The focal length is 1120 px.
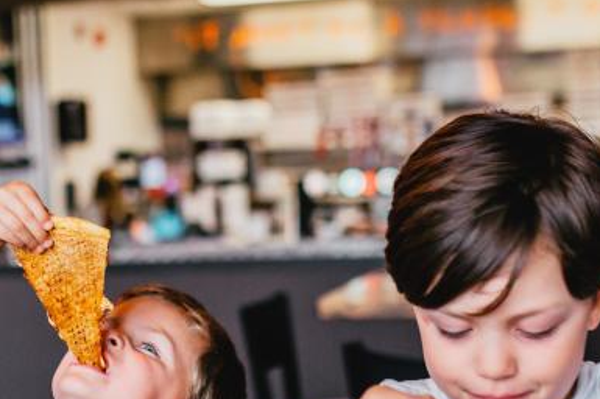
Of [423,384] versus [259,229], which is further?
[259,229]

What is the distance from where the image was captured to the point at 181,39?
8423mm

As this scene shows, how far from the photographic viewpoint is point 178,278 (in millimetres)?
5093

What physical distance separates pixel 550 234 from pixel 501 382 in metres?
0.18

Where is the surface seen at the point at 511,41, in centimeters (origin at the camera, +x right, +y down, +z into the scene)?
(145, -108, 783)

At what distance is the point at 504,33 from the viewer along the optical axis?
7.84 metres

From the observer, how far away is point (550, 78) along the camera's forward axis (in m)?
7.94

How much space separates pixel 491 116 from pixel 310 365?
3.79m

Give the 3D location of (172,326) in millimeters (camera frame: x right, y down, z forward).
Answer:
(-189, 188, 1645)

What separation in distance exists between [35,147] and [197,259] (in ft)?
7.65

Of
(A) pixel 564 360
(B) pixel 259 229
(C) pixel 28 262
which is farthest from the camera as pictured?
(B) pixel 259 229

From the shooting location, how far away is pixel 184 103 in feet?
28.7

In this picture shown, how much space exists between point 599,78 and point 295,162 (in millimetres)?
2195

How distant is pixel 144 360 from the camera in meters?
1.58

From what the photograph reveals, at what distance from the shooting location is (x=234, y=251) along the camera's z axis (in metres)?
5.13

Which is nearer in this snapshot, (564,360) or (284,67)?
(564,360)

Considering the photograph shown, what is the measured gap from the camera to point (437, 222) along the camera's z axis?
1.30m

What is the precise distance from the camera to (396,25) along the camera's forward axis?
8.00 m

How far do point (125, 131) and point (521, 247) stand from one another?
23.8 feet

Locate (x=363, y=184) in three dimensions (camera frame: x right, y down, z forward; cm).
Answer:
(42, -10, 740)

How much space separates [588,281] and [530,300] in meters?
0.09

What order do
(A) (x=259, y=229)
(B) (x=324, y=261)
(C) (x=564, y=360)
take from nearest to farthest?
(C) (x=564, y=360) → (B) (x=324, y=261) → (A) (x=259, y=229)

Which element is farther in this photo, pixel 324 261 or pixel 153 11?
pixel 153 11
